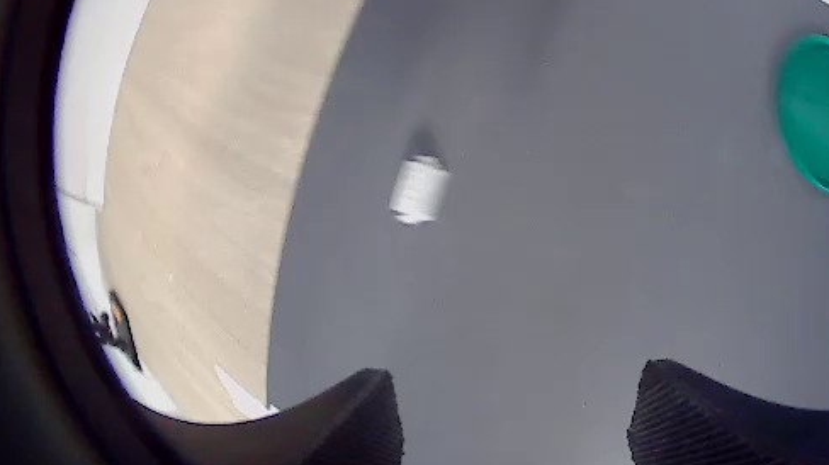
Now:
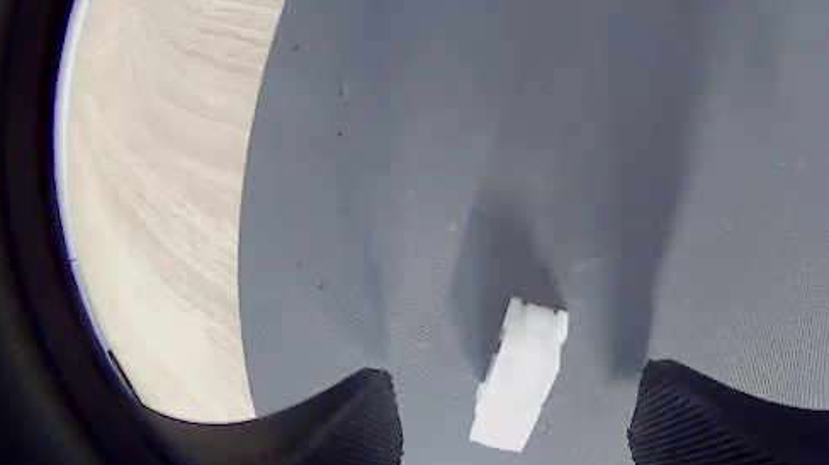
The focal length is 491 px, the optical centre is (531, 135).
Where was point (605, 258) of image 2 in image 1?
[458, 154]
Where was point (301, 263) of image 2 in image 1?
[334, 158]
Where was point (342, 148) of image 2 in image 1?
[362, 108]
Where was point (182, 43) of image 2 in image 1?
[278, 57]
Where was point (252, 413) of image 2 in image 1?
[271, 265]
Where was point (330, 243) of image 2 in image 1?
[350, 147]
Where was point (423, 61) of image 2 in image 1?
[398, 76]
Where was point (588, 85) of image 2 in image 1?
[457, 86]
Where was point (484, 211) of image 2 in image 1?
[414, 133]
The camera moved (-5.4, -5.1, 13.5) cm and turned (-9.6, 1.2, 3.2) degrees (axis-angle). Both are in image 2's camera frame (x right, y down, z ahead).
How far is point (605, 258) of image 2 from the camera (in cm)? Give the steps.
Match in image 1: (458, 154)
Lens distortion: small
Without the rotation = (458, 154) rotated by (9.6, -1.2, -3.2) degrees = (446, 76)
Parallax in y = 76 - 258 = -182 px
Pixels from centre = 76 - 135 = -59 px
Depth = (focal length * move down - pixels from centre * move ahead) / parallax = (491 * (-5.1) - (-59) * 13.5) / (-182) = (-2504.1 - (-796.5)) / (-182) = -1707.6 / (-182) = 9.4 cm
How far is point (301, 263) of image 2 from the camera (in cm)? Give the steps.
Match in image 1: (334, 158)
Lens distortion: too large to triangulate
Depth ≈ 9.6 cm
